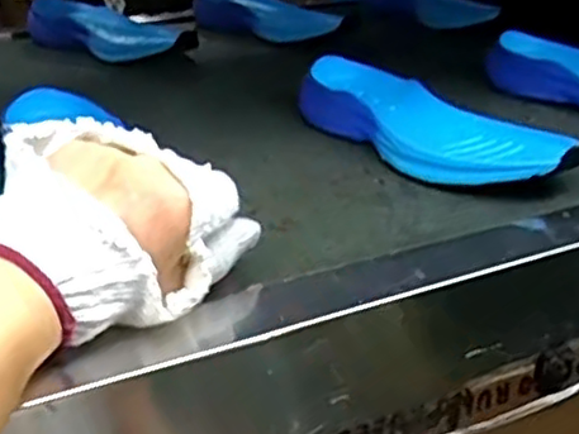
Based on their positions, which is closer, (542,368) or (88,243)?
(88,243)

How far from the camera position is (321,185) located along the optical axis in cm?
55.7

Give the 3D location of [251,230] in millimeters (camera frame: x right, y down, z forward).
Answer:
(-20, 7, 419)

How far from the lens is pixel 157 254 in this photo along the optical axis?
35.6 centimetres

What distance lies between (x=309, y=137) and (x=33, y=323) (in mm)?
367

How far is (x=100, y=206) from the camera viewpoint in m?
0.349

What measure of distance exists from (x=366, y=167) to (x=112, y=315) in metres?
0.288

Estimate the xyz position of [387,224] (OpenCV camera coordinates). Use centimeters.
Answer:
(6.0, 0.5, 50.3)

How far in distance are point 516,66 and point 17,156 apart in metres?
0.495

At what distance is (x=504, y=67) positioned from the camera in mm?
735

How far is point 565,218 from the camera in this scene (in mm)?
502

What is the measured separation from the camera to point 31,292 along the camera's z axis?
320mm

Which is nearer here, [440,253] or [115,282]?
[115,282]

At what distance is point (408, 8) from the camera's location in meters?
0.985

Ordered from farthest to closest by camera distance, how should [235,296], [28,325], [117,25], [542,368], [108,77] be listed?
[117,25], [108,77], [542,368], [235,296], [28,325]

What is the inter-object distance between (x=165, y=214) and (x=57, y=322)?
0.220 ft

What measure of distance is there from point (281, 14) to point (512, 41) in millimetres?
307

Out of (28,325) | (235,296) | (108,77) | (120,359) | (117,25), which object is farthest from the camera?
(117,25)

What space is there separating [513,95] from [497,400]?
13.66 inches

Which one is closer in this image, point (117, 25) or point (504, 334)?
point (504, 334)

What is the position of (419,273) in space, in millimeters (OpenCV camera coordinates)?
(68, 30, 432)

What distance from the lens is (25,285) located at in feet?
1.055

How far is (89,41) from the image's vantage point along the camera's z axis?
34.14 inches
